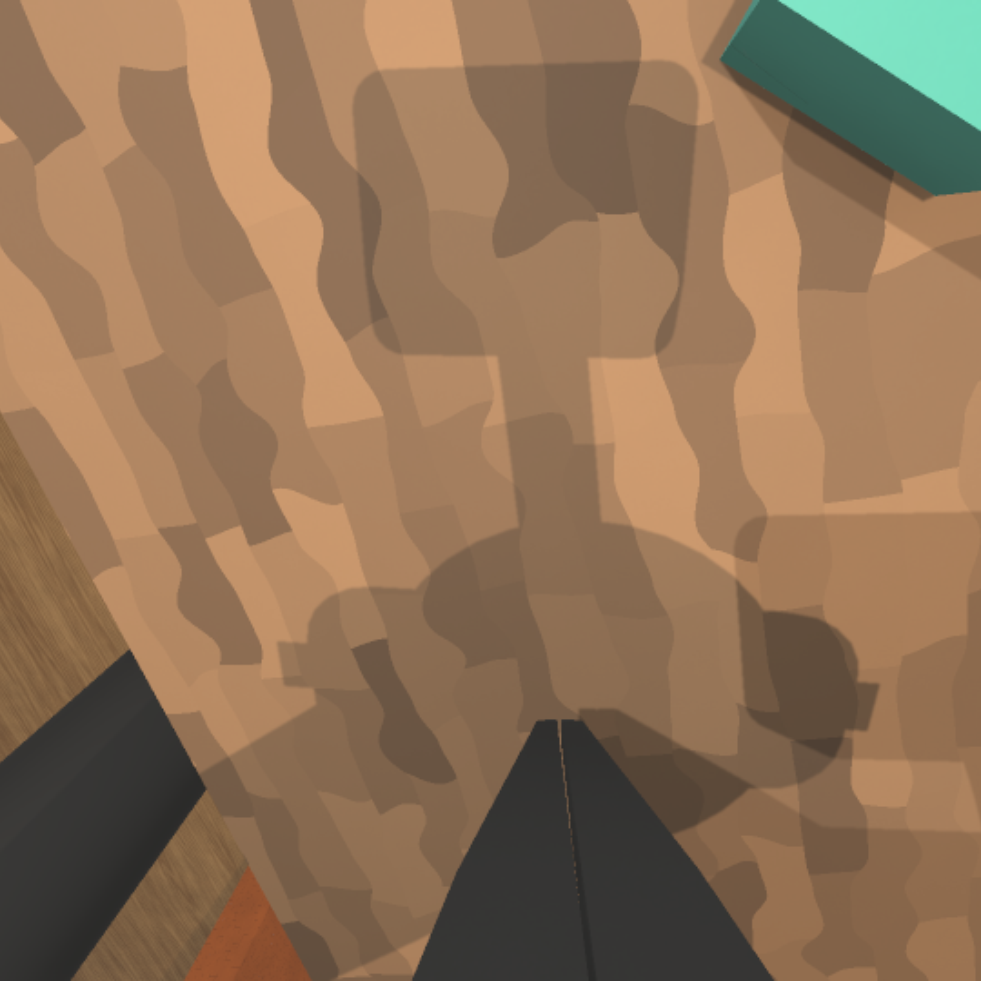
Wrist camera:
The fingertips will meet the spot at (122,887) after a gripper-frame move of 19 centimetres to the left, 18 centimetres down and 12 centimetres forward.
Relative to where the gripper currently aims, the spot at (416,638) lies 3 centimetres to the left and 1 centimetre up.
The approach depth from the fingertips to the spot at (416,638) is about 2 centimetres.
